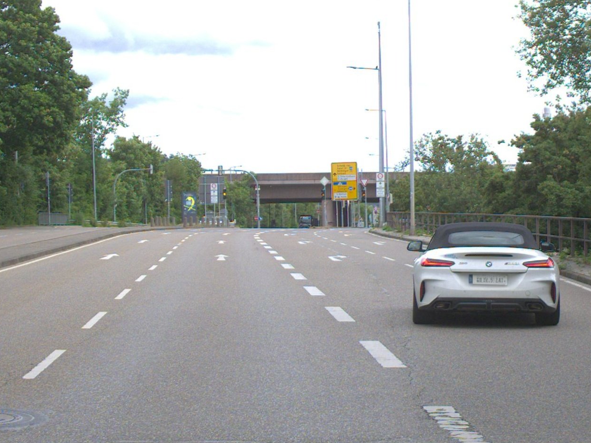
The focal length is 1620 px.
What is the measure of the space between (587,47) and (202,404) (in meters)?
28.0

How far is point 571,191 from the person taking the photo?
172 feet

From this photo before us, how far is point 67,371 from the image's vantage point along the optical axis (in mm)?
14679

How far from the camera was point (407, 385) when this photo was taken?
13.8m

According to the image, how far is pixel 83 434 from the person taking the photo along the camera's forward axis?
35.3 feet

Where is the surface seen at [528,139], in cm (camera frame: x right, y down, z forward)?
(784, -274, 5433)

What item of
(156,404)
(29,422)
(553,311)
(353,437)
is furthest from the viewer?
(553,311)

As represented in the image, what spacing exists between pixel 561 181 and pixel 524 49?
1344 centimetres

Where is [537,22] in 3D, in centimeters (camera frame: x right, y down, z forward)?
(588, -481, 3928)

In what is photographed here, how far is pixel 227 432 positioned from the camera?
10.8 m

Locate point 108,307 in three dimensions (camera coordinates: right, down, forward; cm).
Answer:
(-270, 124, 2344)

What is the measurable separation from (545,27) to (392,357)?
25139 millimetres

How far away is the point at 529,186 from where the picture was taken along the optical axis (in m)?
54.8

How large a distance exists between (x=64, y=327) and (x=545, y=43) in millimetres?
22927

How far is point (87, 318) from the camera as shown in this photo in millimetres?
21304

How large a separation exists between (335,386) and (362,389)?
0.28 m

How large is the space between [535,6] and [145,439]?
30361mm

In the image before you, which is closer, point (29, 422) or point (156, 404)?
point (29, 422)

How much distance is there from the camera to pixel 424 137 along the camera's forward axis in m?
73.7

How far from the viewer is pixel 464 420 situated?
1155 centimetres

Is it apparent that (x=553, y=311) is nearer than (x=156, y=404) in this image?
No

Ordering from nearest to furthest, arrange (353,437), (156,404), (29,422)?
(353,437), (29,422), (156,404)

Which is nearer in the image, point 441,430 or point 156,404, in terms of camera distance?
point 441,430
